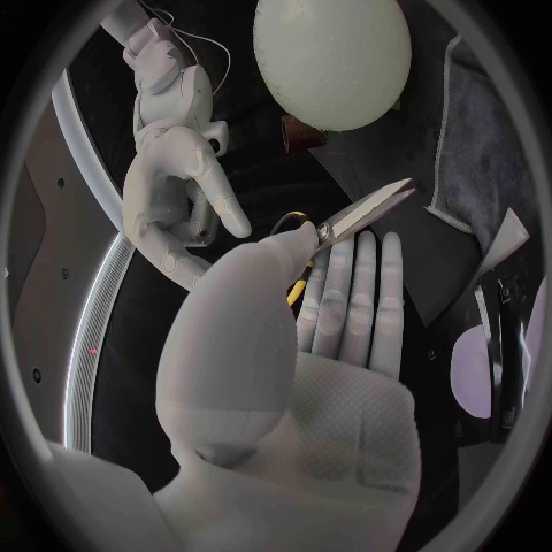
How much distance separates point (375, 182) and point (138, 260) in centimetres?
145.1

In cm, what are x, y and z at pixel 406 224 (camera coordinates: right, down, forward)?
(17.7, -5.5, 16.7)

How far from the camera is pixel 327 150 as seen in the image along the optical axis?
13.82 inches

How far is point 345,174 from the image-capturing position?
29.1cm

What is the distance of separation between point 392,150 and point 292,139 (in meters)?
0.265

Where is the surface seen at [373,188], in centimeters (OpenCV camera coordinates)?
(16.0, -11.7, 21.8)

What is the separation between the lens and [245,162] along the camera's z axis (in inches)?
41.21

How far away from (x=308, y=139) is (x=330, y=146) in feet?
0.189

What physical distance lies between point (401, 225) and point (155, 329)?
929mm

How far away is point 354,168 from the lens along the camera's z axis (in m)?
0.252

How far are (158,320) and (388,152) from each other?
951mm

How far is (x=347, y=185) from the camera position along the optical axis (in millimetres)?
289

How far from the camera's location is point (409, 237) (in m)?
0.165

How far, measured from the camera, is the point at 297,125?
0.319 meters

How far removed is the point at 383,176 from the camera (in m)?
0.186

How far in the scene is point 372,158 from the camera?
0.649 ft

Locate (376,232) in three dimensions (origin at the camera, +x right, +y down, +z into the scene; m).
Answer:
(0.171, -0.058, 0.234)
